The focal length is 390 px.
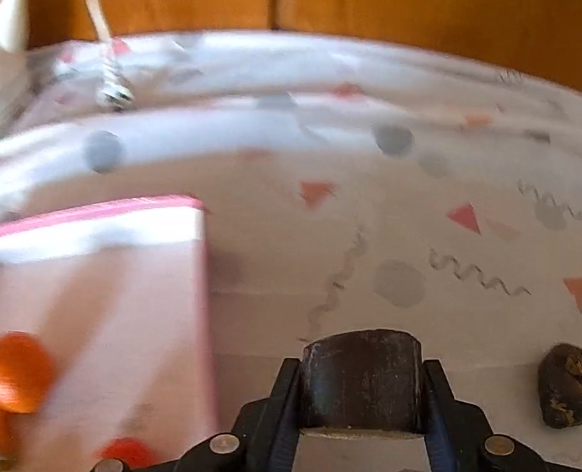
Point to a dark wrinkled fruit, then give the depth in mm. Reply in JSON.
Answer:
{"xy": [573, 385], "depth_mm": 147}

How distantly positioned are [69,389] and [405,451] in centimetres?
16.8

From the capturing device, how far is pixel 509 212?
0.846ft

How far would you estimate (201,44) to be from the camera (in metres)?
0.37

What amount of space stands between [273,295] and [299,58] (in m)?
0.25

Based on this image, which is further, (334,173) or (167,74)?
(167,74)

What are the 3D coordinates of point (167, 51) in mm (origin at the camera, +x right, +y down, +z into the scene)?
(-139, -198, 375)

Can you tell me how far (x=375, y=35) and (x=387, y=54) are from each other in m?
0.04

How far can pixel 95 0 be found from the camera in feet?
0.86

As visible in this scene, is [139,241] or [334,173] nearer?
[139,241]

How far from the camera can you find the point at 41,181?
263 millimetres

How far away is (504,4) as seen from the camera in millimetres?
314

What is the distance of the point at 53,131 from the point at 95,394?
0.21 meters

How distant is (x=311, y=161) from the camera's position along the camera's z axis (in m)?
0.28

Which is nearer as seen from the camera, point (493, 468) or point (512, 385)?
point (493, 468)

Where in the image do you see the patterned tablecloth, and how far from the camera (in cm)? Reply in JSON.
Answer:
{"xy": [490, 232], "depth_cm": 24.5}

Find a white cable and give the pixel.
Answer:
(96,16)

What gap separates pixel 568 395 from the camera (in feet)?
0.48

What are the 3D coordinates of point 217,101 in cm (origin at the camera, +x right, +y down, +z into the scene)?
(-5.9, -10.3, 28.7)

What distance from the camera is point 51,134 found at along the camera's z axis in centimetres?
26.7

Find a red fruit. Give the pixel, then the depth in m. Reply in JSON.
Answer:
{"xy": [128, 451], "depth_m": 0.130}
